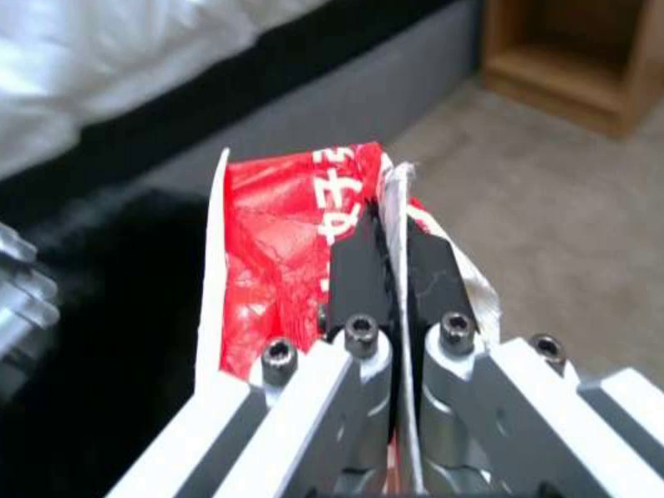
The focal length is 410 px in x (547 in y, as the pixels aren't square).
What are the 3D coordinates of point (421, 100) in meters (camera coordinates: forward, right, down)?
(1.103, 0.247, -0.307)

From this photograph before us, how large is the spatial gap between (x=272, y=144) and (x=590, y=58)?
0.892 metres

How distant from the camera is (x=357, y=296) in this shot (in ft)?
0.343

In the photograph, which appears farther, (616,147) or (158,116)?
(616,147)

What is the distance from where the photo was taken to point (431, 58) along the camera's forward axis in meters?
1.086

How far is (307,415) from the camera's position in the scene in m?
0.072

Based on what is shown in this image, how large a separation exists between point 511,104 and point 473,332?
3.901 feet

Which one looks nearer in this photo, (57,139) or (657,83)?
(57,139)

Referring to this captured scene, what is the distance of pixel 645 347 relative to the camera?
0.619m

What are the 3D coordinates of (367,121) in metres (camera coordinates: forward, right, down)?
(0.994, 0.087, -0.236)

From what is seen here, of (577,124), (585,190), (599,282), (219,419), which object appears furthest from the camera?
(577,124)

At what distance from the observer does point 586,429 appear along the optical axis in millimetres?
64

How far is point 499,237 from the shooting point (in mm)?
812

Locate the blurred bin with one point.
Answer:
(87, 330)

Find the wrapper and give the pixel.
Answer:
[280, 239]

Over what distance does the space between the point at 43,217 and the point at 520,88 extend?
1.126 meters

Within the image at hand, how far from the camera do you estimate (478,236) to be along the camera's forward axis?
824 mm

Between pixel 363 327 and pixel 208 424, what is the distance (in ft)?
0.126

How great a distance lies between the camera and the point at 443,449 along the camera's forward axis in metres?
0.096
